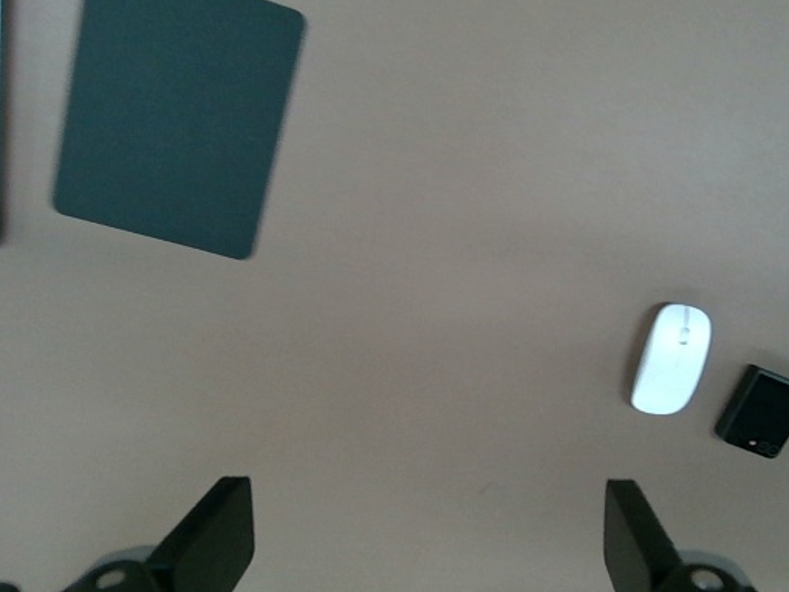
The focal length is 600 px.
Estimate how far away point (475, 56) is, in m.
0.50
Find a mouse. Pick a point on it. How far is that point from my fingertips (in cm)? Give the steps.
Where the fingertips would meet: at (428, 511), depth ≈ 16.4 cm
Mouse: at (672, 362), depth ≈ 56.4 cm
Forward = object depth - fingertip depth = 56.4 - 16.4 = 40.0 cm
Right of the fingertips ≈ 20.5 cm
Down from the fingertips ≈ 1.1 cm
Total distance = √(forward² + right² + down²) = √(40.0² + 20.5² + 1.1²) = 45.0 cm
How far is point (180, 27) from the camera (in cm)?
46.5
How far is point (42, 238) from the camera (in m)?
0.49
